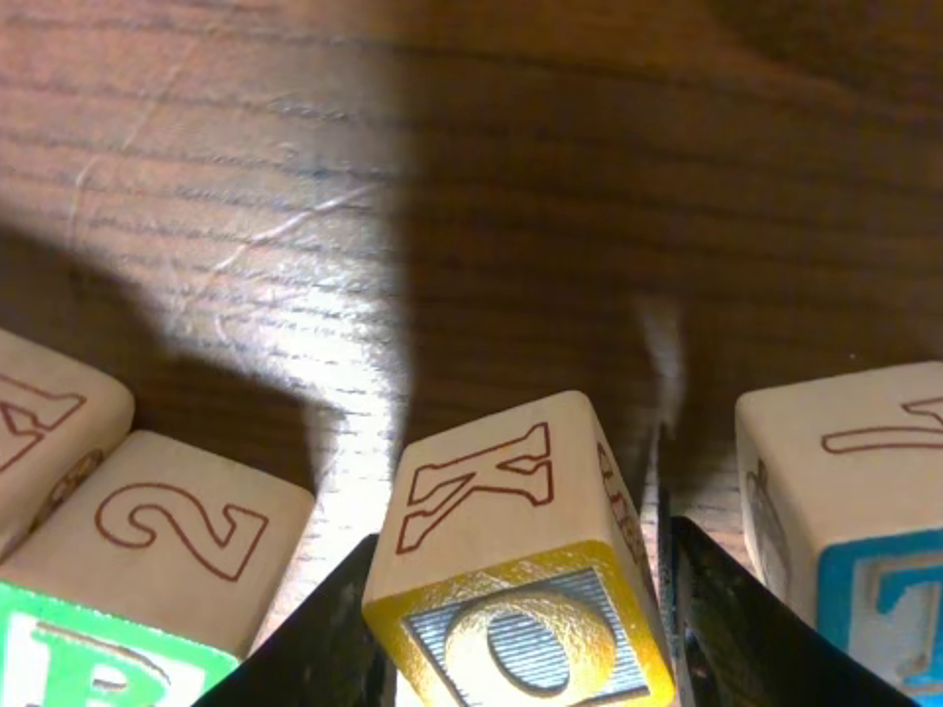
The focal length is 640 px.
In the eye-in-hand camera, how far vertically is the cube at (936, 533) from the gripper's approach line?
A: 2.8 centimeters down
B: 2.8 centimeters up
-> B
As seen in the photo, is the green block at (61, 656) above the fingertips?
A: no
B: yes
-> A
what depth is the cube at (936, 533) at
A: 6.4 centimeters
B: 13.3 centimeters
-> A
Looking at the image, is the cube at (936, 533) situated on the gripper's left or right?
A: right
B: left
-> A
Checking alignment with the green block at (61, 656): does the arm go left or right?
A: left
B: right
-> A
